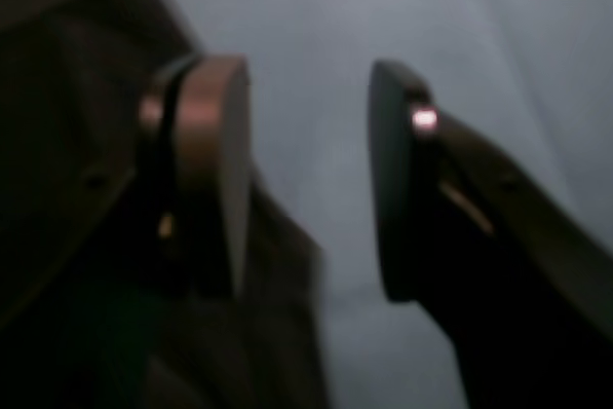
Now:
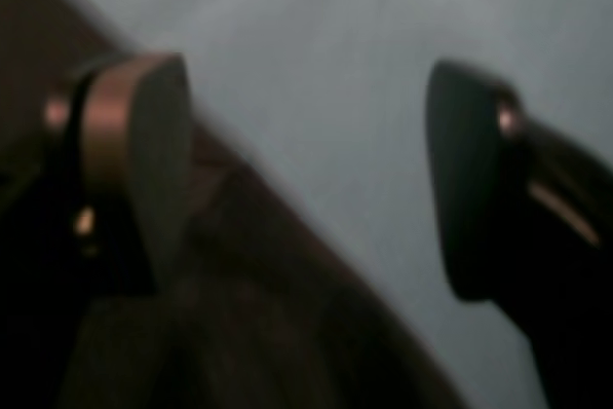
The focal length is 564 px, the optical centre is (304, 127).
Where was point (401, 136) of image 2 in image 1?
out of view
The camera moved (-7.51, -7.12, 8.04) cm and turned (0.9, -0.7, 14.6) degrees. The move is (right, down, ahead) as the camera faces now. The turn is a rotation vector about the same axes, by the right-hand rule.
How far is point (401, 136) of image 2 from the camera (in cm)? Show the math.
In image 1: out of view, so can't triangulate
Estimated depth ≈ 18.6 cm
